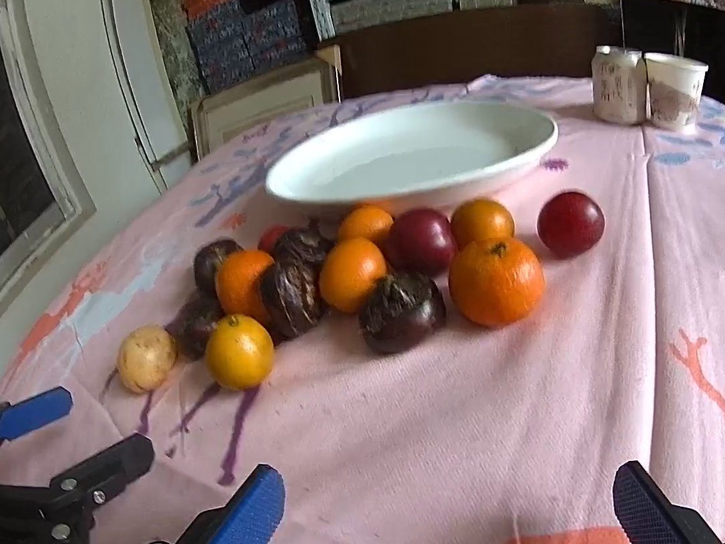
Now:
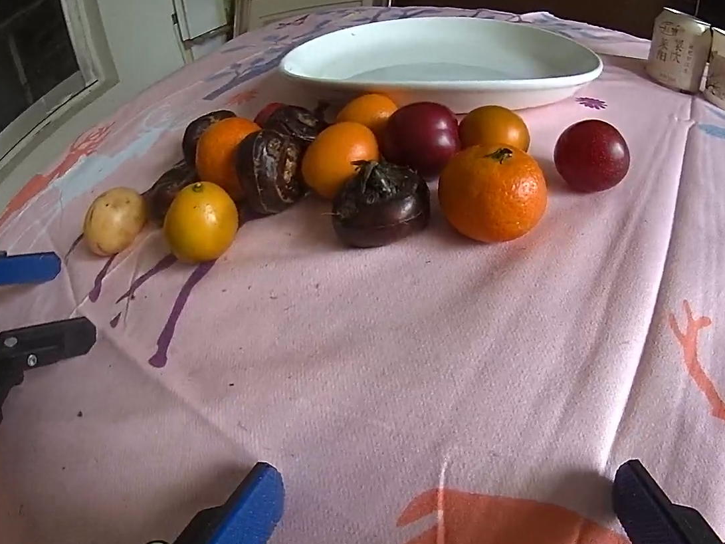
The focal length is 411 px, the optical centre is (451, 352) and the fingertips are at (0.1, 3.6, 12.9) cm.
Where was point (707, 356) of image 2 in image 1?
[710, 370]
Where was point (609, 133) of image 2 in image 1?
[582, 201]
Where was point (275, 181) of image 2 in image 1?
[301, 306]
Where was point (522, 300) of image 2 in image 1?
[544, 367]
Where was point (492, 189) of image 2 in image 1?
[498, 281]
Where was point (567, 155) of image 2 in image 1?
[550, 229]
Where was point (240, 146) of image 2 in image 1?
[262, 279]
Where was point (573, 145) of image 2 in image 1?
[552, 218]
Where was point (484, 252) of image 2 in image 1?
[500, 334]
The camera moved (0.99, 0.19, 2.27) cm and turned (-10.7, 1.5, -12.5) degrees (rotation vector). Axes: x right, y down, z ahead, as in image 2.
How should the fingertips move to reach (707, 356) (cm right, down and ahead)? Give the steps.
Same point in image 1: (710, 370)
Lens distortion: too large to triangulate
Depth by eye ≈ 13.4 cm
Right of the camera ≈ 9.7 cm
Down from the camera ≈ 0.2 cm
Offset = (right, down, depth) - fingertips = (9.7, 0.2, 13.4) - (0.1, 3.6, 12.9) = (9.6, -3.4, 0.5) cm
Between the fingers? no
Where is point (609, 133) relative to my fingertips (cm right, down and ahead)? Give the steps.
Same point in image 1: (582, 201)
Lens distortion: too large to triangulate
Depth by eye ≈ 17.0 cm
Right of the camera ≈ 7.7 cm
Down from the camera ≈ -10.7 cm
Offset = (right, down, depth) - fingertips = (7.7, -10.7, 17.0) - (0.1, 3.6, 12.9) = (7.6, -14.3, 4.1) cm
Between the fingers? no
